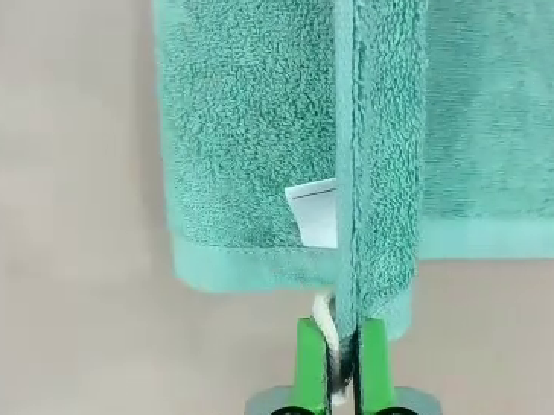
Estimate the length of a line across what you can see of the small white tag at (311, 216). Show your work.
Actual span: about 2.6 cm
Opposite edges: (310, 183), (312, 247)
Span in the image = sqrt((312 - 310)^2 + (247 - 183)^2) = 64 px
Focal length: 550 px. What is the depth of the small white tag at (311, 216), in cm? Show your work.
Depth = focal length * actual span / span in the image = 550 * 2.6 / 64 = 22.3 cm
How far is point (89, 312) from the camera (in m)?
0.242
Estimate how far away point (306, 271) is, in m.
0.228
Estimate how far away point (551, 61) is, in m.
0.203
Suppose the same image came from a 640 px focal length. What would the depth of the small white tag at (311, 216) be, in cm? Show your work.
Depth = focal length * actual span / span in the image = 640 * 2.6 / 64 = 26.0 cm
